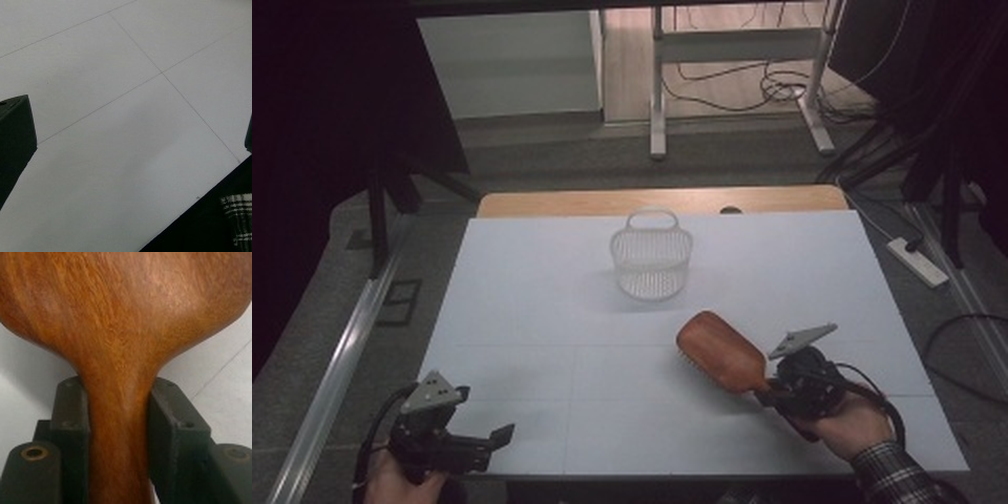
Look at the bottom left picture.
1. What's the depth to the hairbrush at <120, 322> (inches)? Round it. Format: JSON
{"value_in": 3}
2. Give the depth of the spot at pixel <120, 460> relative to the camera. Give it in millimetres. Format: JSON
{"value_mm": 85}
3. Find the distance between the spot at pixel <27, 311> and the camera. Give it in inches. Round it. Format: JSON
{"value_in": 3}
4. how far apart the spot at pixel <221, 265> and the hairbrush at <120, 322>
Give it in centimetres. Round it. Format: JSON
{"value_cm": 3}
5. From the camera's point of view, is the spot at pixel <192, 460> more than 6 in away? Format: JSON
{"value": false}
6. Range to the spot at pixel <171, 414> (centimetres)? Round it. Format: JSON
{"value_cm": 8}
